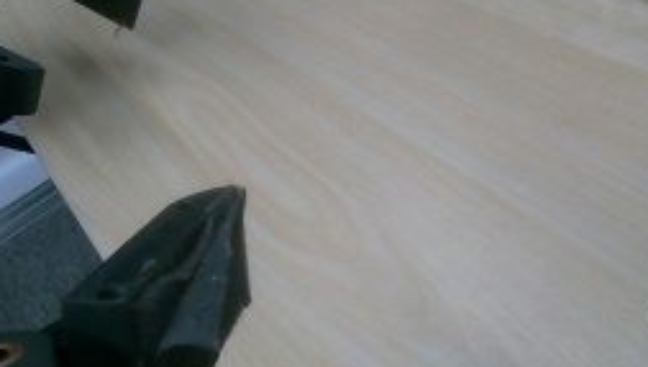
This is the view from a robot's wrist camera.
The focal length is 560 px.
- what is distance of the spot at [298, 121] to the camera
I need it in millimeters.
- Approximately 234 mm.
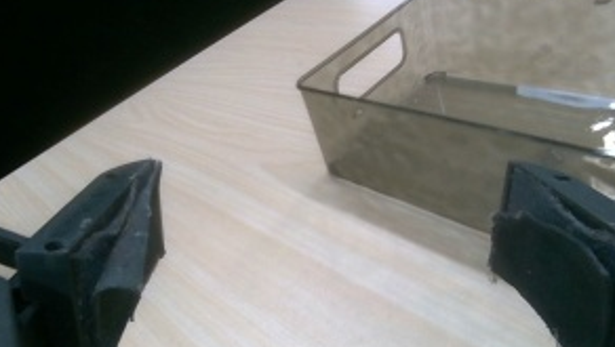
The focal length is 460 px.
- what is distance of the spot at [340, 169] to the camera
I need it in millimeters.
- Approximately 320 mm.
